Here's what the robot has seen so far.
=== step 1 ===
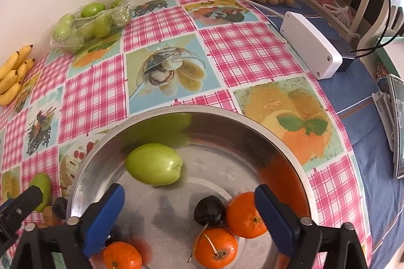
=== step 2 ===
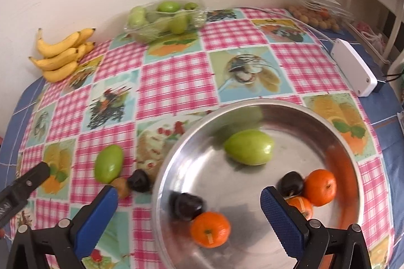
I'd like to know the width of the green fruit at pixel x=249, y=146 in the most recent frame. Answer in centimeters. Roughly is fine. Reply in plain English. To grasp the green fruit at pixel x=249, y=146 in the most recent frame, the gripper must open about 4 cm.
